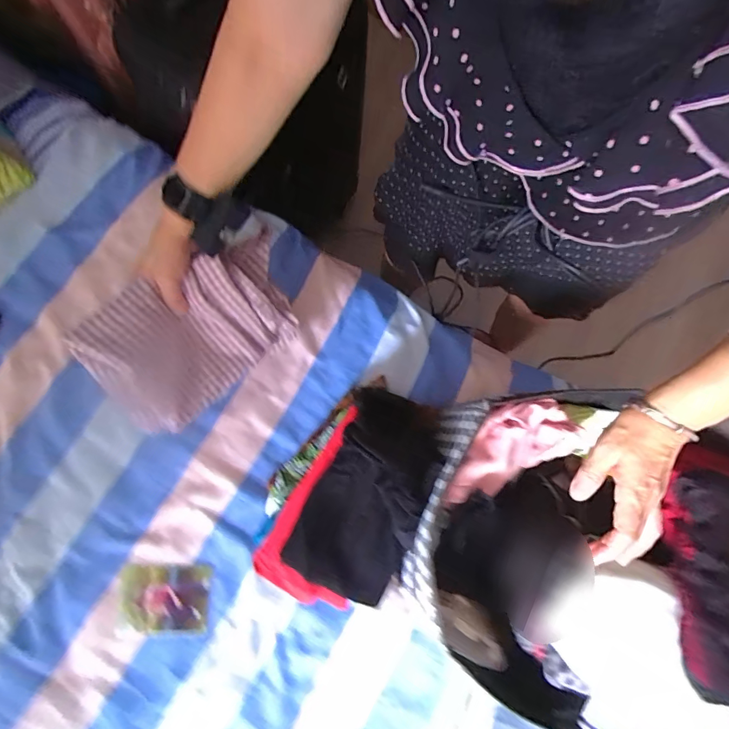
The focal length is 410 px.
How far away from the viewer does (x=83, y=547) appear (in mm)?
574

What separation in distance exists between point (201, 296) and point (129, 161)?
0.414 metres

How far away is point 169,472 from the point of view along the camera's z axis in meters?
0.616

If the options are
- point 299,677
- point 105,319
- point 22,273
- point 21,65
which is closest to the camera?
point 105,319

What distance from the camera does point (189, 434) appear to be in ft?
1.986

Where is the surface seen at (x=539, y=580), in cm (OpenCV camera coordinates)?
(22.7, 27.8, 52.7)

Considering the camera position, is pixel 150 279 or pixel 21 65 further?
pixel 21 65

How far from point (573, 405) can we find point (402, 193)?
395mm

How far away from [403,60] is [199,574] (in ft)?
4.228

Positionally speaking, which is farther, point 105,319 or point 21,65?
point 21,65

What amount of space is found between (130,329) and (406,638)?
55.6cm

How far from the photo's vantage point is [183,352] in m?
0.516

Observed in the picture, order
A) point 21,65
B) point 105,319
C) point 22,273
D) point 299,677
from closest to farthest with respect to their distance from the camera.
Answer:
point 105,319, point 299,677, point 22,273, point 21,65

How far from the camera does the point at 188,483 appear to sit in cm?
60.6

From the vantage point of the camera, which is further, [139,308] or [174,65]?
[174,65]

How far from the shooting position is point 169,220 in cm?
48.1

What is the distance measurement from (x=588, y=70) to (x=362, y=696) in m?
0.719

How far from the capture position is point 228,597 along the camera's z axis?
0.589 metres

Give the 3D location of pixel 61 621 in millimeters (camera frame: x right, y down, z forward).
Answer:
(-428, 363, 577)

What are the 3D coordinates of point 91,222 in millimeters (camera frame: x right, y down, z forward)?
(-452, -235, 675)

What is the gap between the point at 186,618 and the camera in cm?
57.9

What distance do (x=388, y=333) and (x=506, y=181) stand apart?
11.16 inches

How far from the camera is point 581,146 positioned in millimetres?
259
